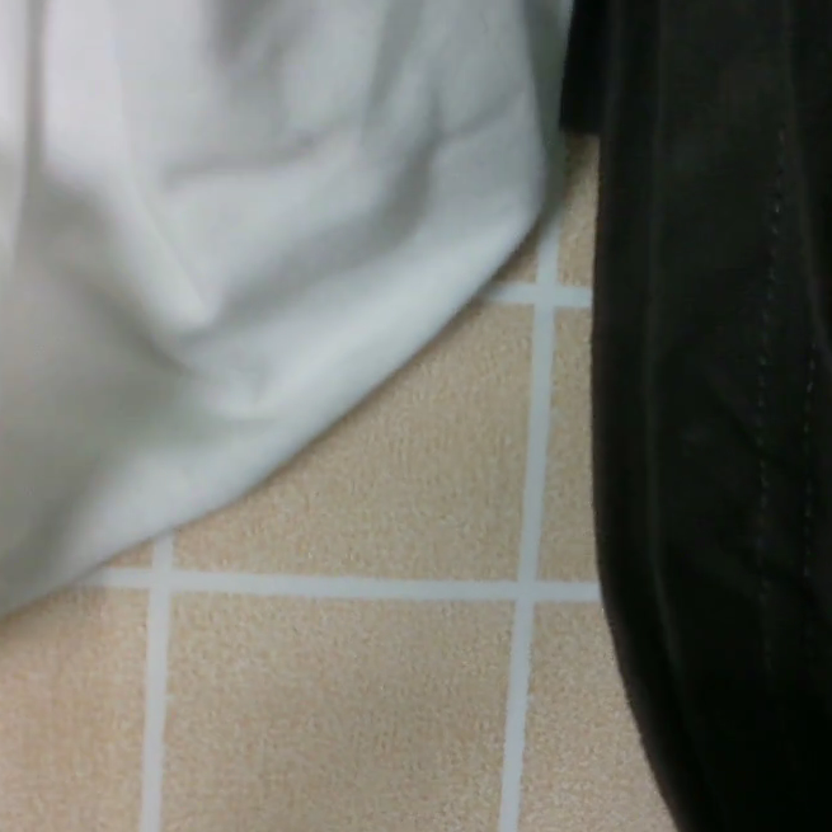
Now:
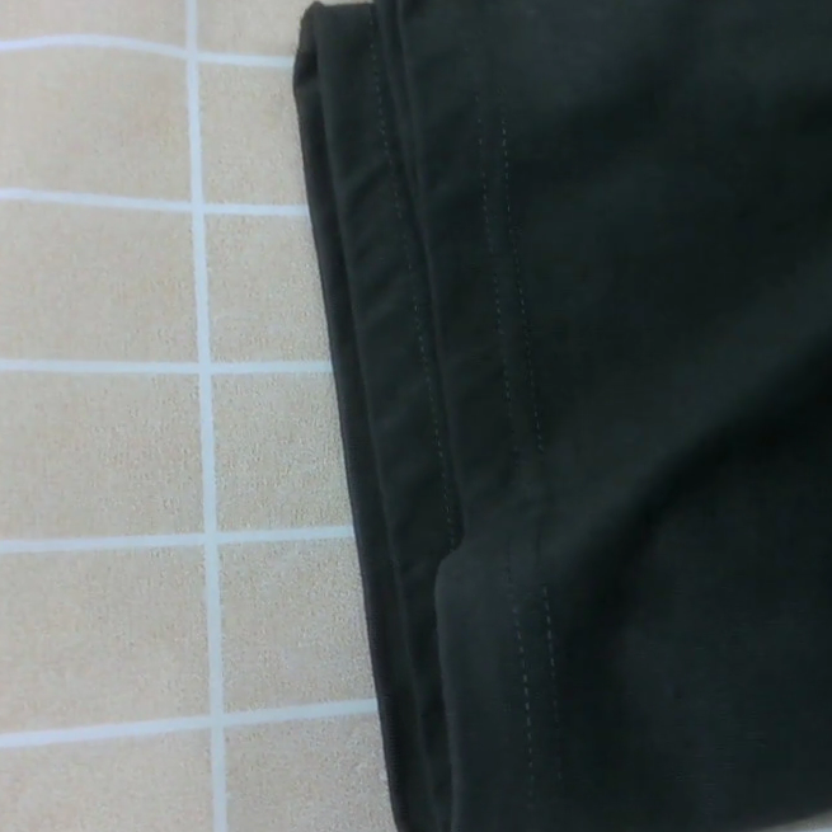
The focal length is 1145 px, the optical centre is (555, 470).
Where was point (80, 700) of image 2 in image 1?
out of view
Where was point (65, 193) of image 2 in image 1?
out of view
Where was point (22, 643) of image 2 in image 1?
out of view
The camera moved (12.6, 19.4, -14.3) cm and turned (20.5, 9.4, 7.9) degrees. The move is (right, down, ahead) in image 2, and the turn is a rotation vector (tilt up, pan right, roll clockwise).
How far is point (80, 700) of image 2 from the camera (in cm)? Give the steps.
Match in image 1: out of view, so can't triangulate
Depth ≈ 23.8 cm
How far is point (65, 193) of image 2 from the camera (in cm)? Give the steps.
Match in image 1: out of view, so can't triangulate
Depth ≈ 26.5 cm
